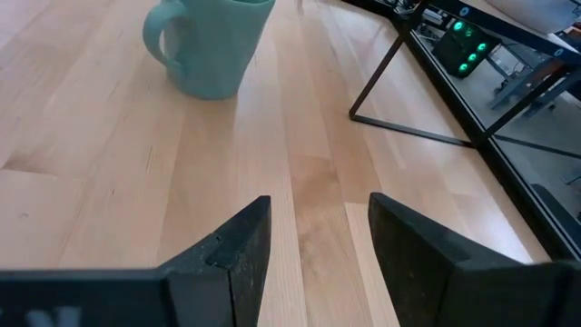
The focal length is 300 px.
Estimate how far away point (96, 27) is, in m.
0.276
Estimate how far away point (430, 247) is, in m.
0.066
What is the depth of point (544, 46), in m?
0.278
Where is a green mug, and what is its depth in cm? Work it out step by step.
Pixel: (213, 45)
Endpoints: (147, 49), (255, 49)
Span in the image = 255 - 147 = 108 px
Physical span: about 8.4 cm
Distance from the camera = focal length * physical span / span in the image = 300 * 8.4 / 108 = 23.3 cm
